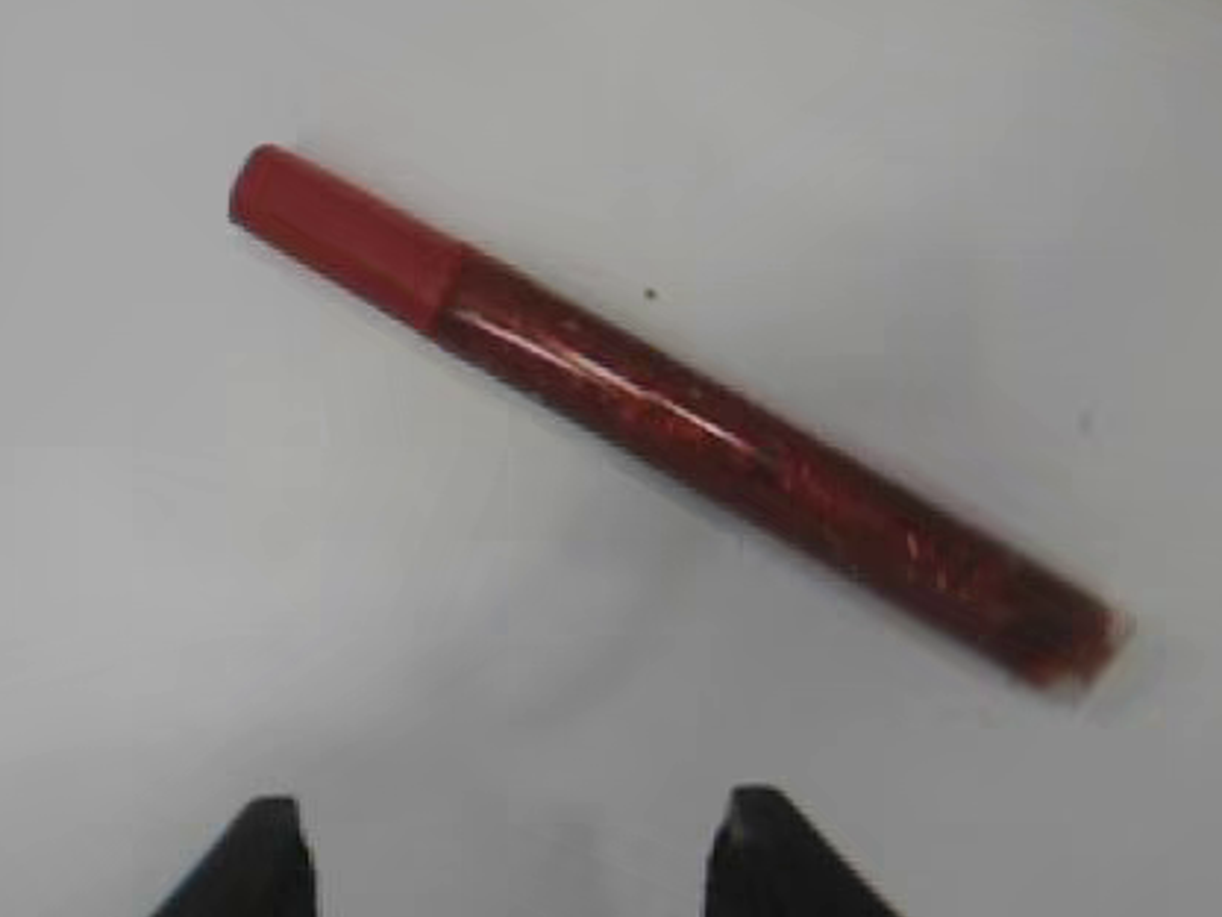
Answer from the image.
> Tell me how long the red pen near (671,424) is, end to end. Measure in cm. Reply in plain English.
13.4 cm.
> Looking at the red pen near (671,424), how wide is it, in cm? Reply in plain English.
That'd be about 1.4 cm.
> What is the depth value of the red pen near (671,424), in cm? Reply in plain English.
Close to 18.9 cm.
